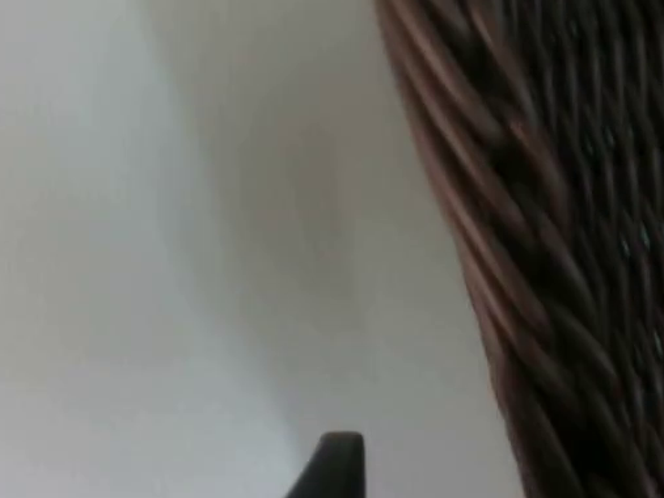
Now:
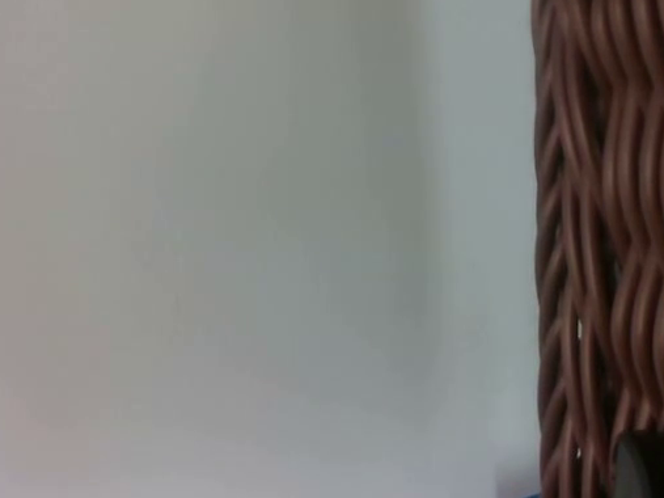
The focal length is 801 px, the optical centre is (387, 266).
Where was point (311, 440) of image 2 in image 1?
out of view
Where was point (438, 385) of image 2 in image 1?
out of view
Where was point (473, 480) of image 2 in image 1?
out of view
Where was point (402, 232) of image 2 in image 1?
out of view
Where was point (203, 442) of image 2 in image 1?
out of view
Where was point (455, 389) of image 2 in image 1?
out of view
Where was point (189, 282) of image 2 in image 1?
out of view
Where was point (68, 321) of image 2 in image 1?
out of view
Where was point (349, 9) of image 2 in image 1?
[260, 254]
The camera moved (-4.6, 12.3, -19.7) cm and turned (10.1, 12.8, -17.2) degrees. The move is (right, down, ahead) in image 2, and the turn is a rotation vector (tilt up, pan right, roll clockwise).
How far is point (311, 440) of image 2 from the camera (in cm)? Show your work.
Match in image 1: out of view, so can't triangulate
Depth by eye: about 34.6 cm
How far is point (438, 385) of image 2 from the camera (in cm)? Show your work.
Match in image 1: out of view, so can't triangulate
Depth by eye: about 38.1 cm
